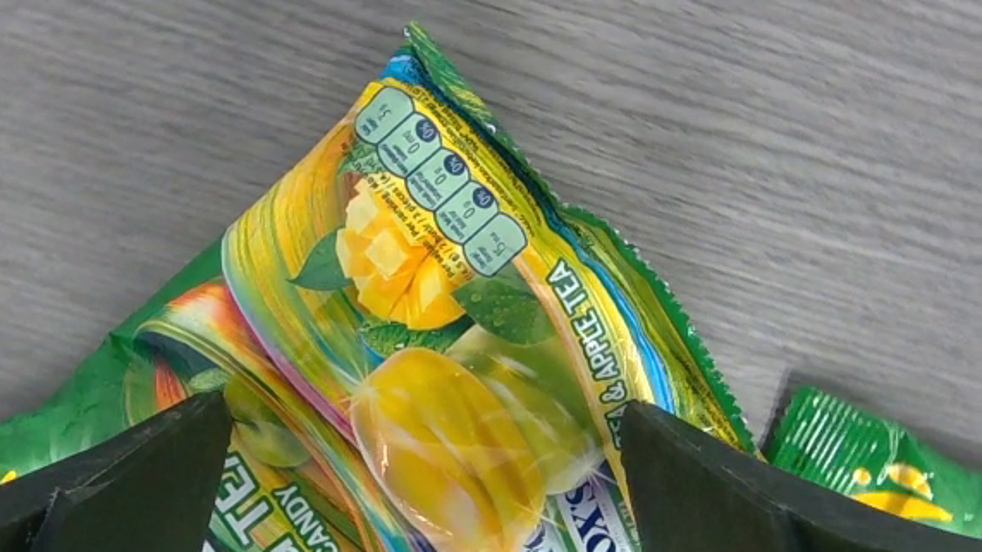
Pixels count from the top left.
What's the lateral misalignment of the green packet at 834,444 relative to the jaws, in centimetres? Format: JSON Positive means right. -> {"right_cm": 9.5}
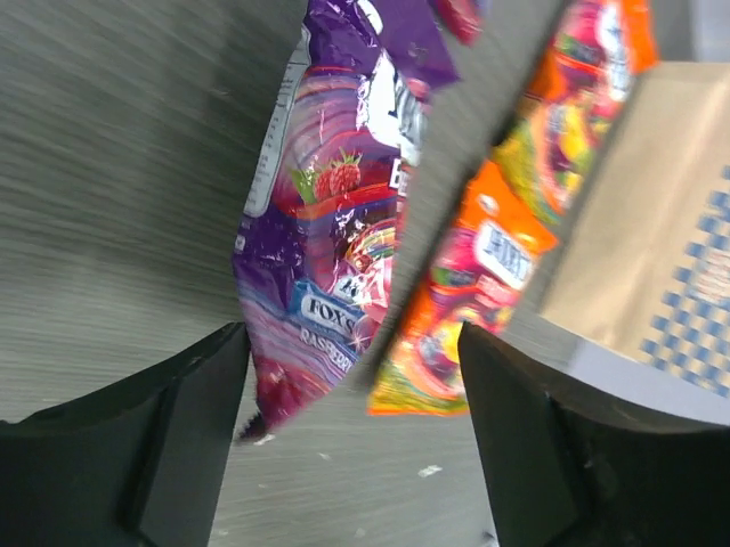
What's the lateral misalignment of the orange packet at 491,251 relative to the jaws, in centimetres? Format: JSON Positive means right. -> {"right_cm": 9.4}
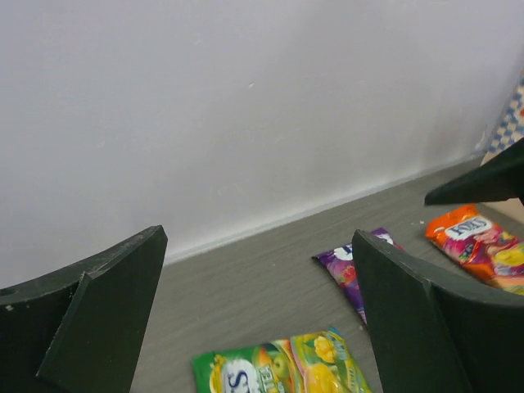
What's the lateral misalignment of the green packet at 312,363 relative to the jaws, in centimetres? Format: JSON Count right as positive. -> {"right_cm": 5.2}
